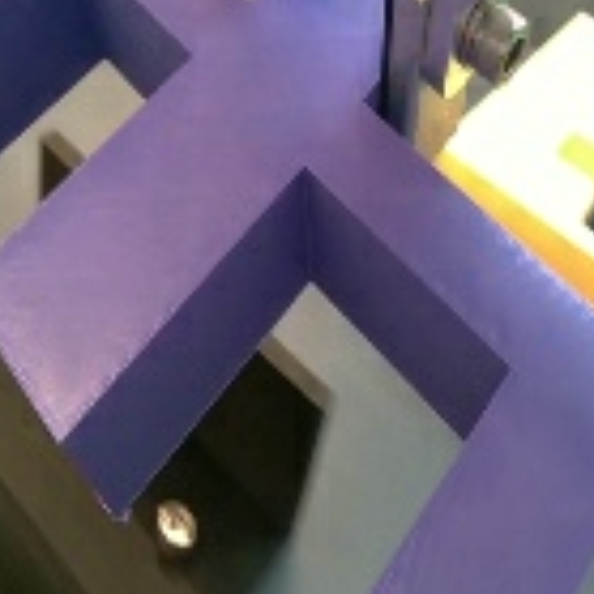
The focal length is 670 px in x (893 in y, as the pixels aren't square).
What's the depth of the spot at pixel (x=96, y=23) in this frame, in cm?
Roughly 15.8 cm.
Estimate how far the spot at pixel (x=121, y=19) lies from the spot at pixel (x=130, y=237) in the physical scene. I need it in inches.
Roughly 2.0 in.
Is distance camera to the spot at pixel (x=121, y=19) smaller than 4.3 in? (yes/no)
No.
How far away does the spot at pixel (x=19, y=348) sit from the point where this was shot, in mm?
Roughly 104 mm.
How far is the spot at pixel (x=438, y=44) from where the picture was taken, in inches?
Roughly 4.3 in.
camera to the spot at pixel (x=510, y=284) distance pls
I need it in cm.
Roughly 10.4 cm.
